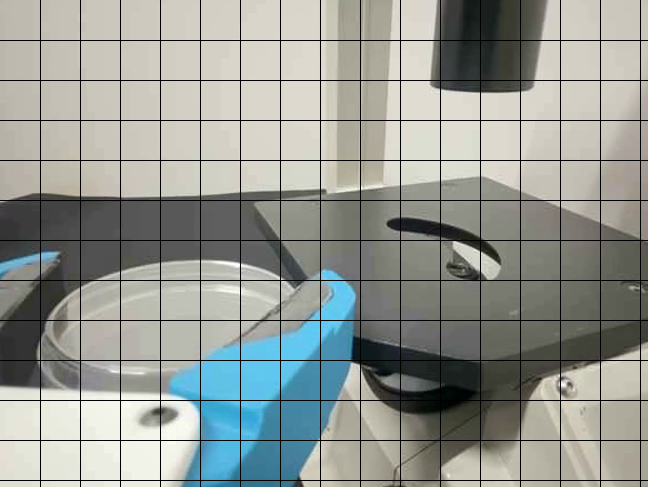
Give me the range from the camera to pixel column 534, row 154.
436 millimetres, roughly.

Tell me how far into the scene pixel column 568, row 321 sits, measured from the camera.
Its depth is about 191 millimetres.

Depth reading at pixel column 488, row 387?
Pixel column 488, row 387 sits about 169 millimetres away.

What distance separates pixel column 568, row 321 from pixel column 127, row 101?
Looks like 955 millimetres.

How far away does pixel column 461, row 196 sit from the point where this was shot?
About 350 millimetres from the camera.

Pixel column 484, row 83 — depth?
It's 201 millimetres away.

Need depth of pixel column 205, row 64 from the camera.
About 943 millimetres from the camera.

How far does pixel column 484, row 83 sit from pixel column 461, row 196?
Straight line: 155 millimetres.

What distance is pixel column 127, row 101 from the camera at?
Estimated at 960 millimetres.

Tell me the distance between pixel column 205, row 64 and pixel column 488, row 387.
Close to 913 millimetres.

